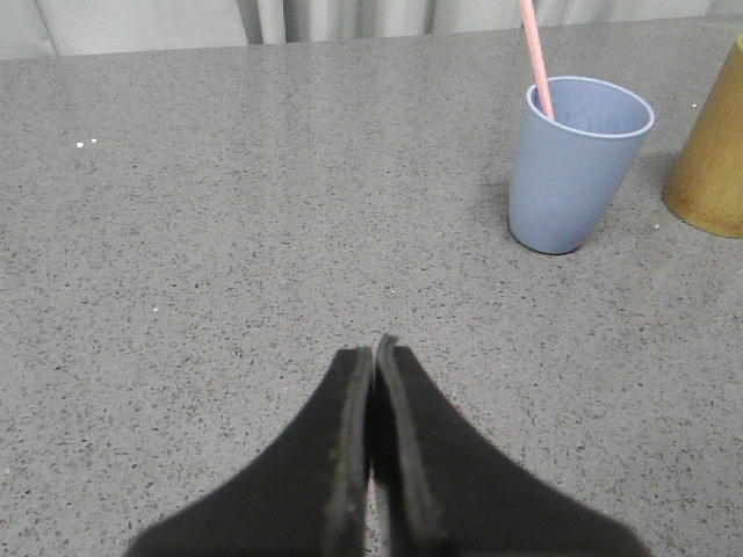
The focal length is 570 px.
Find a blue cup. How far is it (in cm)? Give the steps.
Pixel: (574, 159)
Opposite edges: (519, 239), (604, 82)
Size in pixels = sqrt((604 - 519)**2 + (239 - 82)**2) = 179 px
Actual size ~ 11.8 cm
Distance = focal length * actual size / size in pixels = 570 * 11.8 / 179 = 37.6 cm
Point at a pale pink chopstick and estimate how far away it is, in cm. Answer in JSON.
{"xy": [546, 87], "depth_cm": 37.2}
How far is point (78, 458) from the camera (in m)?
0.278
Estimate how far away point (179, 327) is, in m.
0.341
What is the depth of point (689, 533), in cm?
27.0
